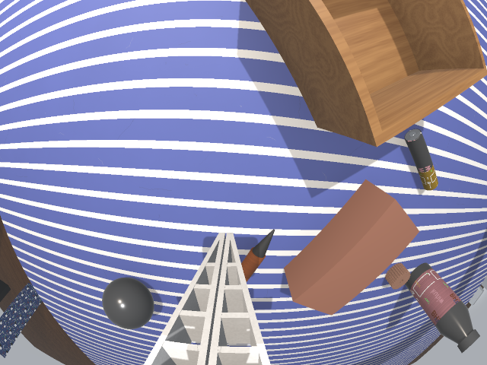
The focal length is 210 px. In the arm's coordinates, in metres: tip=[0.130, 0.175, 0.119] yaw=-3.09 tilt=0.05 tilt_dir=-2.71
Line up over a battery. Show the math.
Battery: at (421, 158)
Going straight down, the gripper lands at: (230, 183)
Gap right in the picture ≈ 0.170 m
Gap up in the picture ≈ 0.021 m
Picture right, in the arm's axes = (cos(yaw), sin(yaw)) = (cos(-3.09), sin(-3.09)) = (-0.999, -0.052)
Picture up, in the arm's axes = (-sin(yaw), cos(yaw)) = (0.052, -0.999)
Move = gap right · picture right + gap up · picture up = 0.170 · (-0.999, -0.052) + 0.021 · (0.052, -0.999) = (-0.169, -0.030) m
Target = tip + move = (0.130, 0.175) + (-0.169, -0.030) = (-0.039, 0.145) m
Distance to move = √((-0.169)² + (-0.030)²) = 0.172 m
Lined up to begin with (within 0.02 m)? 0.172 ≥ 0.02, so no
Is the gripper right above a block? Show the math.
Block: at (350, 250)
Going straight down, the gripper lands at: (230, 183)
Gap right in the picture ≈ 0.086 m
Gap up in the picture ≈ -0.041 m
Picture right, in the arm's axes = (cos(yaw), sin(yaw)) = (cos(-3.09), sin(-3.09)) = (-0.999, -0.052)
Picture up, in the arm's axes = (-sin(yaw), cos(yaw)) = (0.052, -0.999)
Move = gap right · picture right + gap up · picture up = 0.086 · (-0.999, -0.052) + (-0.041) · (0.052, -0.999) = (-0.088, 0.036) m
Target = tip + move = (0.130, 0.175) + (-0.088, 0.036) = (0.042, 0.211) m
Distance to move = √((-0.088)² + 0.036²) = 0.095 m
Lined up (within 0.02 m)? 0.095 ≥ 0.02, so no
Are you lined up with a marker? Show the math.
Marker: at (256, 256)
Going straight down, the gripper lands at: (230, 183)
Gap right in the picture ≈ 0.018 m
Gap up in the picture ≈ -0.061 m
Picture right, in the arm's axes = (cos(yaw), sin(yaw)) = (cos(-3.09), sin(-3.09)) = (-0.999, -0.052)
Picture up, in the arm's axes = (-sin(yaw), cos(yaw)) = (0.052, -0.999)
Move = gap right · picture right + gap up · picture up = 0.018 · (-0.999, -0.052) + (-0.061) · (0.052, -0.999) = (-0.021, 0.060) m
Target = tip + move = (0.130, 0.175) + (-0.021, 0.060) = (0.109, 0.235) m
Distance to move = √((-0.021)² + 0.060²) = 0.064 m
Lined up (within 0.02 m)? 0.064 ≥ 0.02, so no
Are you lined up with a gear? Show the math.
Gear: at (397, 276)
Going straight down, the gripper lands at: (230, 183)
Gap right in the picture ≈ 0.190 m
Gap up in the picture ≈ -0.123 m
Picture right, in the arm's axes = (cos(yaw), sin(yaw)) = (cos(-3.09), sin(-3.09)) = (-0.999, -0.052)
Picture up, in the arm's axes = (-sin(yaw), cos(yaw)) = (0.052, -0.999)
Move = gap right · picture right + gap up · picture up = 0.190 · (-0.999, -0.052) + (-0.123) · (0.052, -0.999) = (-0.196, 0.113) m
Target = tip + move = (0.130, 0.175) + (-0.196, 0.113) = (-0.066, 0.288) m
Distance to move = √((-0.196)² + 0.113²) = 0.226 m
Lined up (within 0.02 m)? 0.226 ≥ 0.02, so no
